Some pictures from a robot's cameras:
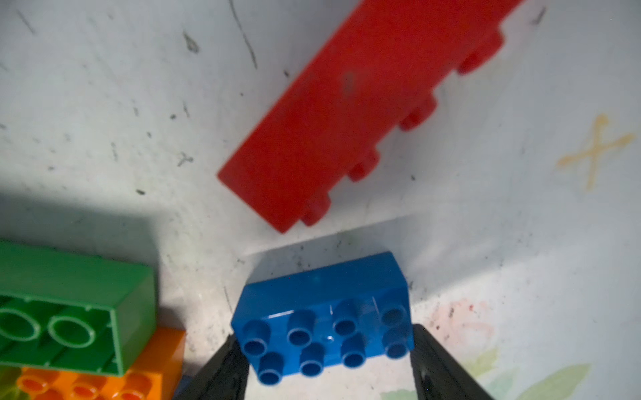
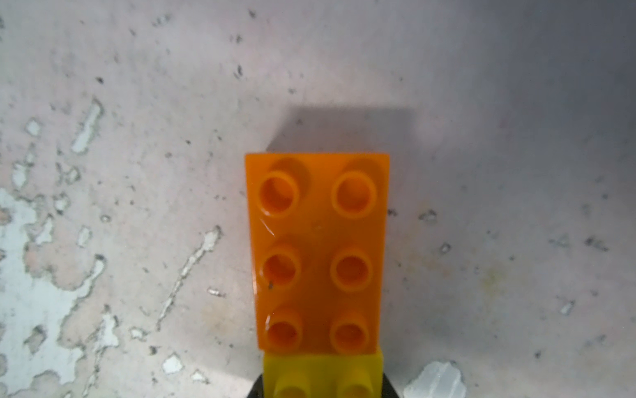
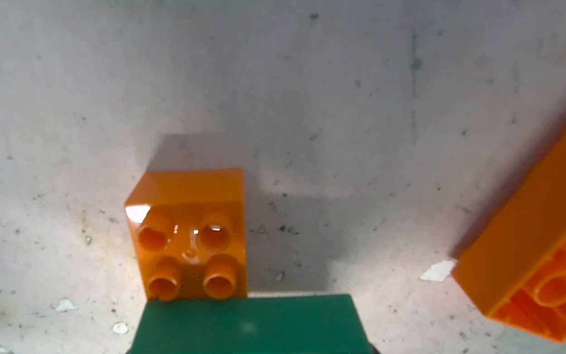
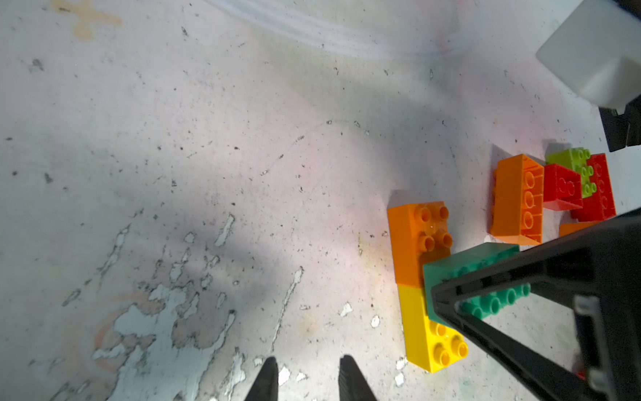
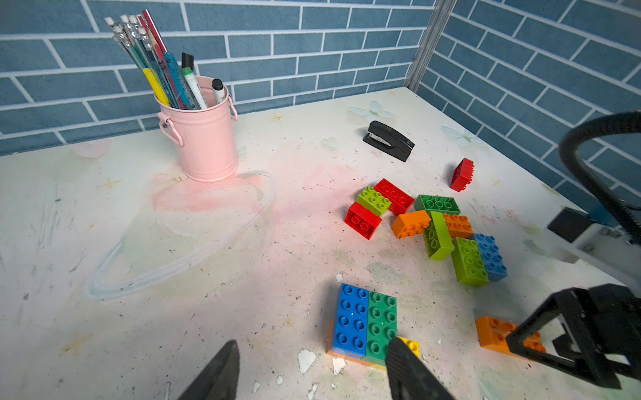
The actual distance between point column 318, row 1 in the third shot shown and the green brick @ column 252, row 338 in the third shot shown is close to 0.082 m.
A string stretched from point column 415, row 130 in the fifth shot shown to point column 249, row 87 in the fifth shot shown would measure 0.405 m.
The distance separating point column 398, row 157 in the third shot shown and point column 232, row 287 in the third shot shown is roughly 0.064 m.
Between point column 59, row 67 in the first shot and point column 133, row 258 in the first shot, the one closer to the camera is point column 59, row 67 in the first shot.
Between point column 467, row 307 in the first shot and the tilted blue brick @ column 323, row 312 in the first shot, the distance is 0.075 m.
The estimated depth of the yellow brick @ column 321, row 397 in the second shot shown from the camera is 0.070 m.
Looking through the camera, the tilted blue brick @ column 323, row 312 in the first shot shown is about 0.081 m away.
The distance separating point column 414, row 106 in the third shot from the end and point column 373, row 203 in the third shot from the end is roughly 0.031 m.
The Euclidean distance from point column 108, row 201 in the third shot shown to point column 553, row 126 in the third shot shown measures 0.142 m.
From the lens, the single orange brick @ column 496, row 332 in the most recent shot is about 0.264 m away.
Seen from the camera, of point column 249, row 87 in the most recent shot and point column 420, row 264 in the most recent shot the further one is point column 249, row 87 in the most recent shot.
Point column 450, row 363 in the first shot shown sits 0.072 m from the camera.
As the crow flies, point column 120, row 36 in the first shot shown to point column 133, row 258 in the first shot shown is 0.072 m.
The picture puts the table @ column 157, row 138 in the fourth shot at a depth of 0.114 m.
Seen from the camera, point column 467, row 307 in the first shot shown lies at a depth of 0.109 m.
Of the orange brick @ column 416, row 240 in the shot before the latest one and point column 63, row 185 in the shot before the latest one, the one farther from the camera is the orange brick @ column 416, row 240 in the shot before the latest one.
